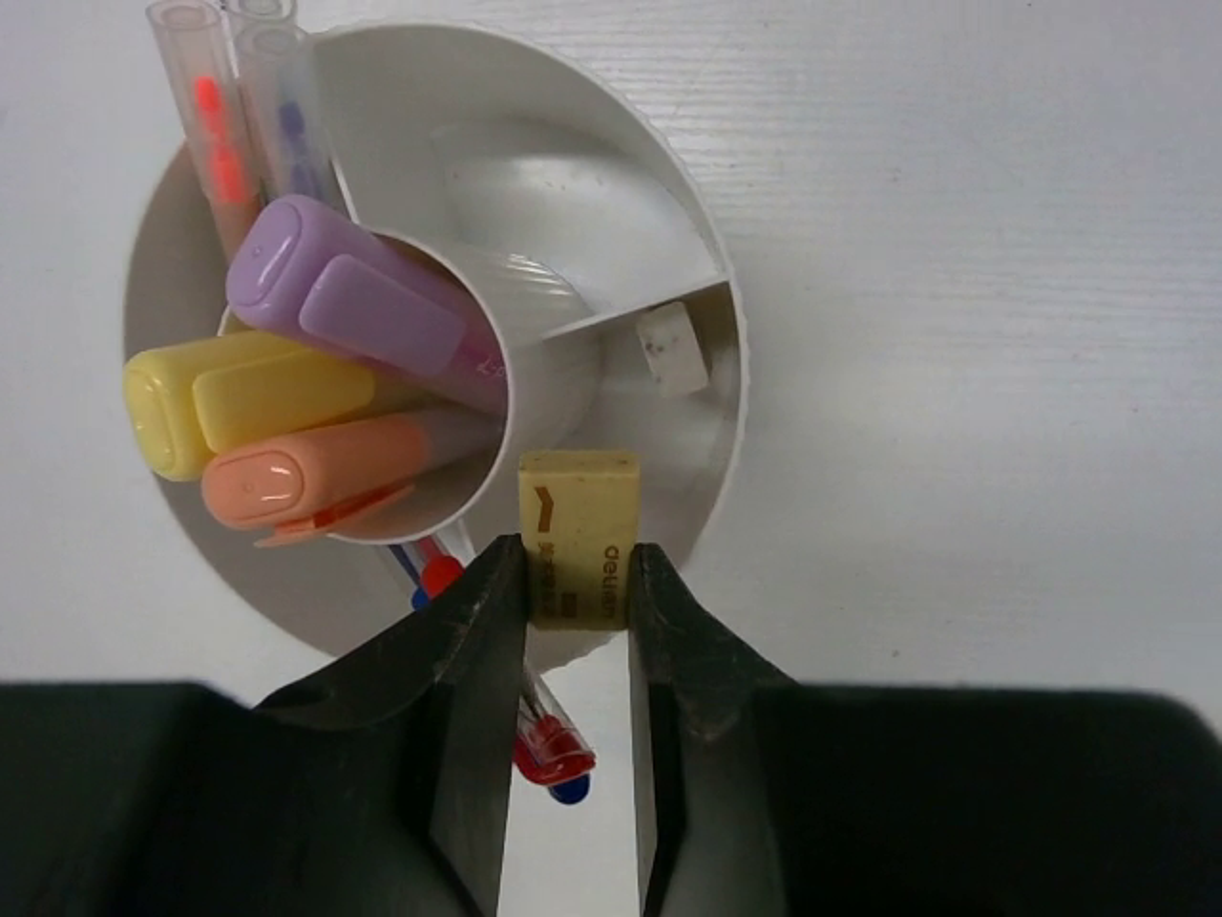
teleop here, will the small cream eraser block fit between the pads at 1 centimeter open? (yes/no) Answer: no
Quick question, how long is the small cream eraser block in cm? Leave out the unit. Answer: 3.4
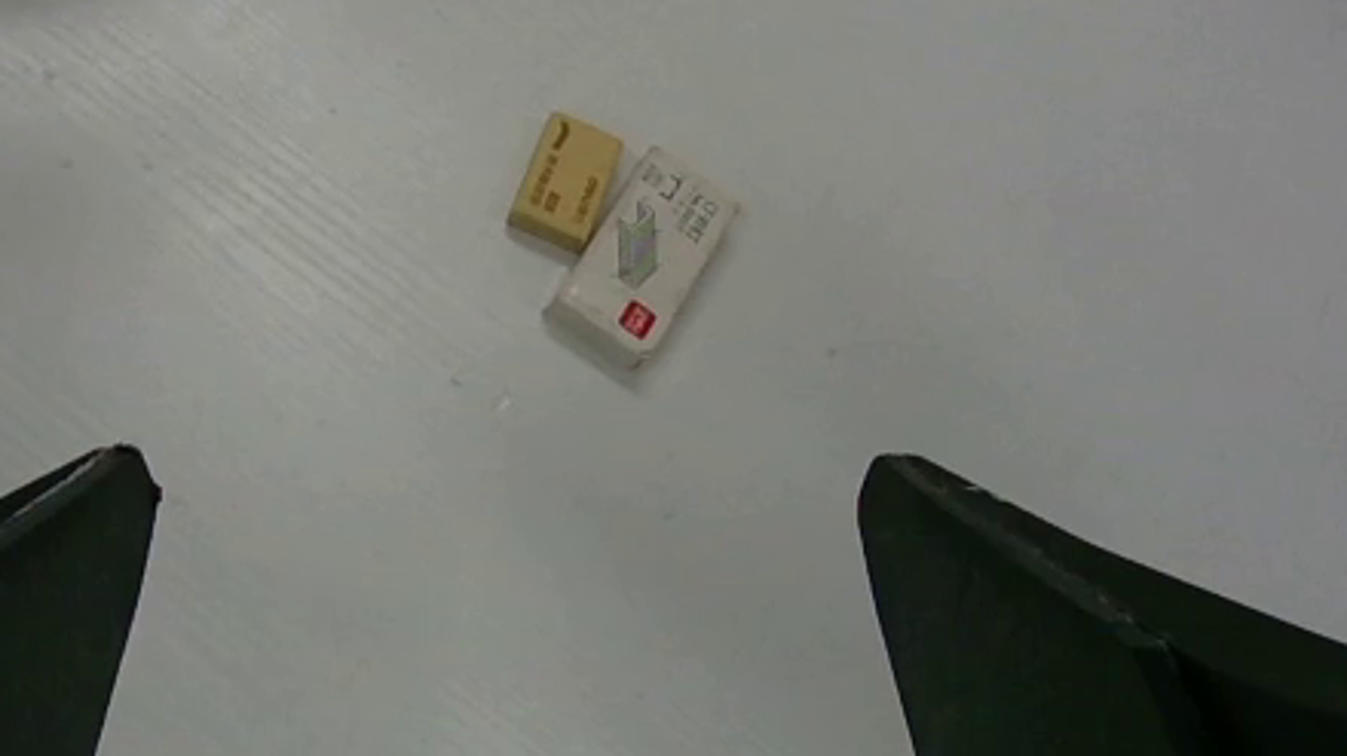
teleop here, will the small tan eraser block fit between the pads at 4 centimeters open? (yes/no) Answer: yes
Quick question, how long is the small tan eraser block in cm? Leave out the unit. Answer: 3.5
